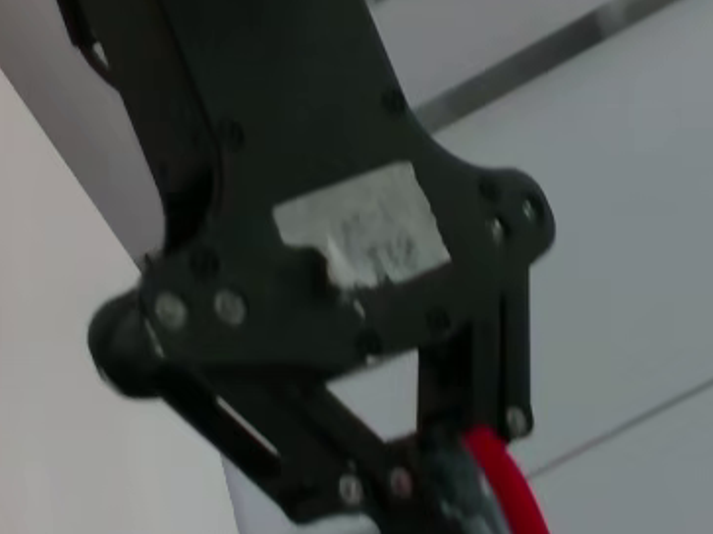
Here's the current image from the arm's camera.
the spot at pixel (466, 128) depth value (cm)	80.6
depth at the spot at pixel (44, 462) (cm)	51.0
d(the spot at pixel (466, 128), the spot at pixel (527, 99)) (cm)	4.5
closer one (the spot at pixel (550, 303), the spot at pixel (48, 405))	spot at pixel (48, 405)
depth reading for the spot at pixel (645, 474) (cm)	53.4
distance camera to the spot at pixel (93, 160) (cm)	83.6
